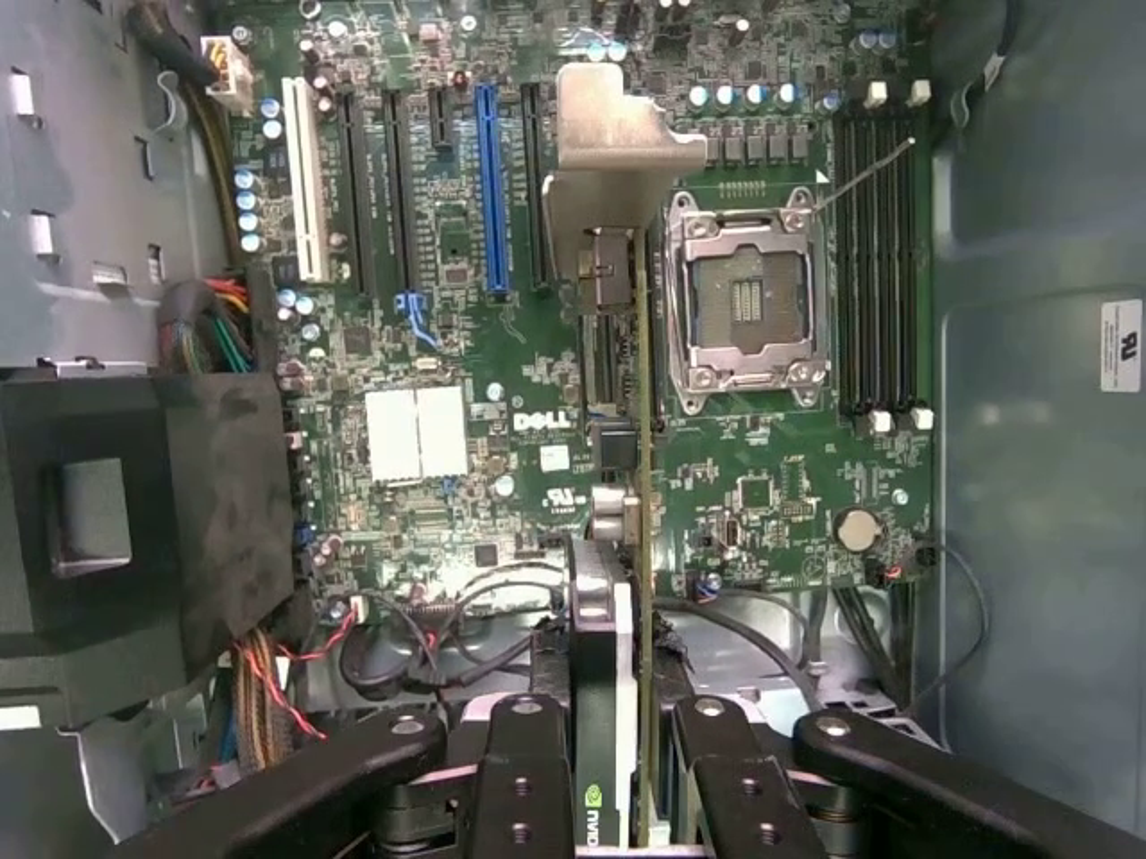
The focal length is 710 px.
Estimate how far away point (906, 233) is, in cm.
33.1
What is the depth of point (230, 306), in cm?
29.0
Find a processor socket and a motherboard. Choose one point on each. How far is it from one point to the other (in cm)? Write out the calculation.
Processor socket: pixel (745, 305), depth ≈ 33.0 cm
Motherboard: pixel (459, 394), depth ≈ 32.7 cm
Gap in the image plane ≈ 14.0 cm
Depth gap = 33.0 - 32.7 = 0.3 cm
Distance = sqrt(gap in the image plane^2 + depth gap^2) = sqrt(14.0^2 + 0.3^2) = 14.0 cm
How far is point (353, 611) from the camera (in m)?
0.33
